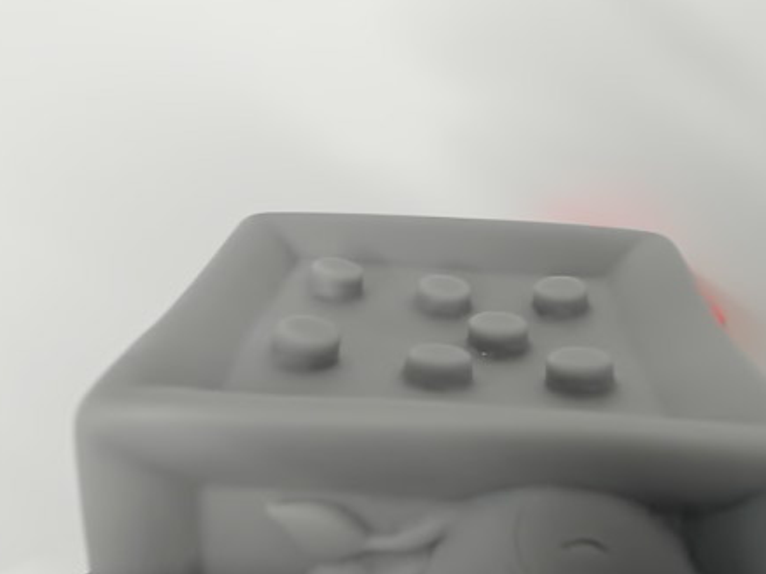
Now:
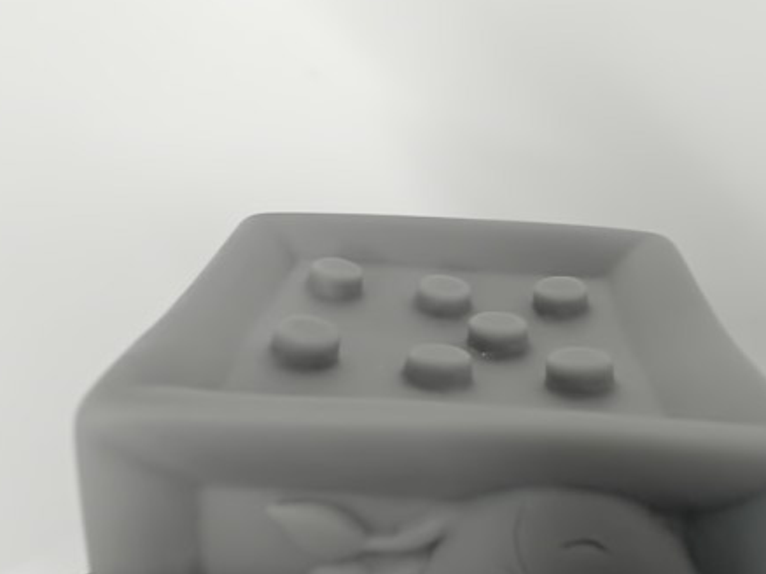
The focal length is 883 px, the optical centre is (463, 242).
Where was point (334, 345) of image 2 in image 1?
moved
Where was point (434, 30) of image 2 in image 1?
out of view
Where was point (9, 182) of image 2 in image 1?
out of view
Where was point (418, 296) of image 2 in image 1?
moved
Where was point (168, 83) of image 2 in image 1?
out of view
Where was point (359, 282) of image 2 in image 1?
moved
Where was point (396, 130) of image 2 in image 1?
out of view
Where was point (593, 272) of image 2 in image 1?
moved
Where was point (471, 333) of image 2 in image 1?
moved
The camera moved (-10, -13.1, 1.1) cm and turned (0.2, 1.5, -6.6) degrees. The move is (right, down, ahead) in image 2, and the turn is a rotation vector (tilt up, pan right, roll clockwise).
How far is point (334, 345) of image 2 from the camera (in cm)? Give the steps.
Same point in image 1: it moved, so can't triangulate
Depth ≈ 7.6 cm
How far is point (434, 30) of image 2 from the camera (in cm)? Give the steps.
Same point in image 1: out of view, so can't triangulate
Depth ≈ 21.9 cm
